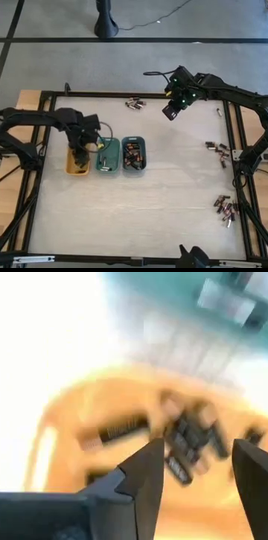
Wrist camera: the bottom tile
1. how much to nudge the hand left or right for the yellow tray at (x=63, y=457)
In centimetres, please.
8 cm to the left.
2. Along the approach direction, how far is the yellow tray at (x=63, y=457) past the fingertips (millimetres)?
Approximately 36 mm.
